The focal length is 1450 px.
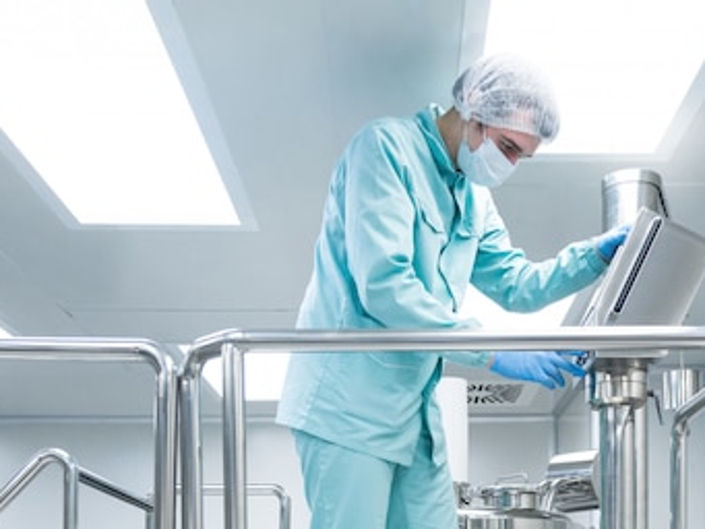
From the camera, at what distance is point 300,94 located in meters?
3.19

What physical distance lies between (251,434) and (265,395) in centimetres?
81

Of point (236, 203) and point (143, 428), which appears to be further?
point (143, 428)

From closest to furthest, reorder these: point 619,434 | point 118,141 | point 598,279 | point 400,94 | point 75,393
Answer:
point 619,434 → point 598,279 → point 400,94 → point 118,141 → point 75,393

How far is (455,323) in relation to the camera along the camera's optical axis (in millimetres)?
2054

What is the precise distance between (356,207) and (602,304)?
16.1 inches

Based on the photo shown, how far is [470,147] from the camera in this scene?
2.52m

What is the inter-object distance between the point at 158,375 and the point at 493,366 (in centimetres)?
69

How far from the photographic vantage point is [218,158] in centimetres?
370

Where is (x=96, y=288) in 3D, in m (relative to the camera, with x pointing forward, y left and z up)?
(5.20, 0.91, -0.08)

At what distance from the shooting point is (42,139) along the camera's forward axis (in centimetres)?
371

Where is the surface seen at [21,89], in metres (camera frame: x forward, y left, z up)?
(3.37, 0.76, 0.40)

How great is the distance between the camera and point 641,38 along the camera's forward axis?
2939mm

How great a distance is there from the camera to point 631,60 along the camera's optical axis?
3.09 metres

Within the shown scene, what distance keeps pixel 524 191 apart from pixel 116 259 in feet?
4.99

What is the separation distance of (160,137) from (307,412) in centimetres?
166

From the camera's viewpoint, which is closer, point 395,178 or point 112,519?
point 395,178

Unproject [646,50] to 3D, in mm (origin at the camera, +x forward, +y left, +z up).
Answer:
(3016, -617, 450)

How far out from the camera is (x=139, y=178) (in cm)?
415

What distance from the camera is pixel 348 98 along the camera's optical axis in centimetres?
322

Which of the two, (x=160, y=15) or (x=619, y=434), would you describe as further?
(x=160, y=15)

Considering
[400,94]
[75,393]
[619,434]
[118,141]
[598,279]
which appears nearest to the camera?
[619,434]

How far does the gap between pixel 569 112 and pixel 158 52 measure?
97 cm
